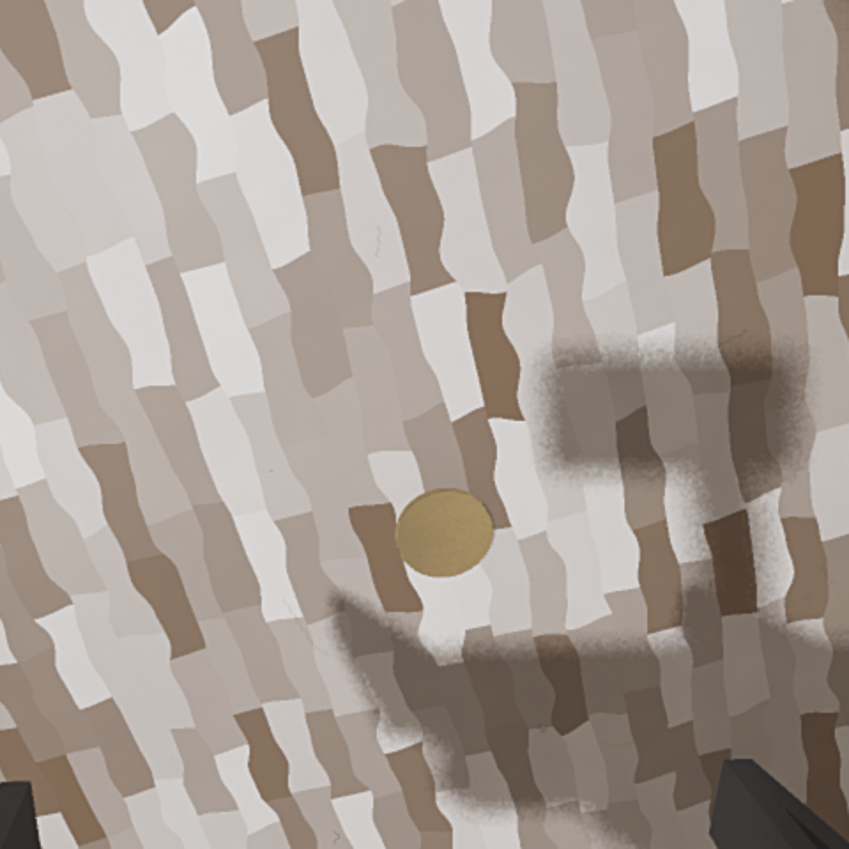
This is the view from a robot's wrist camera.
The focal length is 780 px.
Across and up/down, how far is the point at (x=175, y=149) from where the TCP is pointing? left: 3.4 centimeters / up: 7.5 centimeters
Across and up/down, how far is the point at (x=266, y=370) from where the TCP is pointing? left: 1.6 centimeters / up: 2.7 centimeters
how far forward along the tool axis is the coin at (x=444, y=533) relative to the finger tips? ~10.1 centimeters
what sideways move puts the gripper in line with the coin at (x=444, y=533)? right: 2.8 centimeters
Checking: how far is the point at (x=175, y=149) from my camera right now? ~16.4 centimeters
